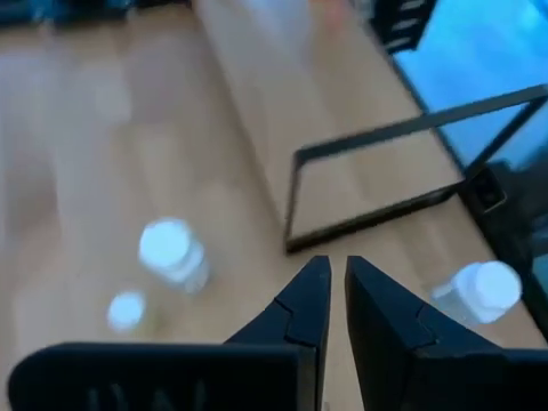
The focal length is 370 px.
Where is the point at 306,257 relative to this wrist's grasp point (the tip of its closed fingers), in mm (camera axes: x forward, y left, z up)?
(277, -15, -34)

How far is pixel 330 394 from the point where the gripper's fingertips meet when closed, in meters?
0.267

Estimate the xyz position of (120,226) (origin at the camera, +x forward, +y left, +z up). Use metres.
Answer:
(0.396, 0.158, -0.022)

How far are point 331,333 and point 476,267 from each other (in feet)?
0.478

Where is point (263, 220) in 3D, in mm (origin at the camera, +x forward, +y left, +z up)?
(404, 11, -17)

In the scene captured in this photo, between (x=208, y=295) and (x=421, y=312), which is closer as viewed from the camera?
(x=421, y=312)

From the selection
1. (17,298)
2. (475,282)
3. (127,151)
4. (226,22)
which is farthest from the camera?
(226,22)

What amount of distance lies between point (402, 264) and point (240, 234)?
175 mm

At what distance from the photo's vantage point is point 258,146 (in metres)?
0.396

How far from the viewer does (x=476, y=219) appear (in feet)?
1.332

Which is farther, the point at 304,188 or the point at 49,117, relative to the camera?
the point at 49,117

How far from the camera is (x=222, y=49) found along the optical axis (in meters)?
0.458

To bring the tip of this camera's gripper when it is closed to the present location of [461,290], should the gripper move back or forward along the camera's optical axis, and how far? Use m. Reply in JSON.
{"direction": "forward", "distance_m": 0.198}

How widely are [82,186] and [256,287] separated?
0.219 meters

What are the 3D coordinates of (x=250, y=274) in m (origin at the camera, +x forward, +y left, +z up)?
(0.377, 0.023, -0.070)

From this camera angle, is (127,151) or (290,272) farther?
(127,151)

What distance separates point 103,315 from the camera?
1.168 feet

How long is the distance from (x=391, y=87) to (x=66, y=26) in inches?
17.38

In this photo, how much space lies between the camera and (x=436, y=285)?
0.374m

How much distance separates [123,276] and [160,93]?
236mm

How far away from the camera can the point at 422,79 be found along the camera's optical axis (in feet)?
5.318

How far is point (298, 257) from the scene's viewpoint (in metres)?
0.386

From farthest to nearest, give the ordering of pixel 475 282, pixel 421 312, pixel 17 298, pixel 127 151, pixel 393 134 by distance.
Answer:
pixel 127 151 → pixel 17 298 → pixel 475 282 → pixel 393 134 → pixel 421 312

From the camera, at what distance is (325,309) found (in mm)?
71

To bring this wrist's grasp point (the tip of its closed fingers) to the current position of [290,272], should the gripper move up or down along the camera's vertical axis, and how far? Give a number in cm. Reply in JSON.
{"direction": "down", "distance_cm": 4.9}

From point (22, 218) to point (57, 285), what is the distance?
8.7 centimetres

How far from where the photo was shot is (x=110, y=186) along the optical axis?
41.7cm
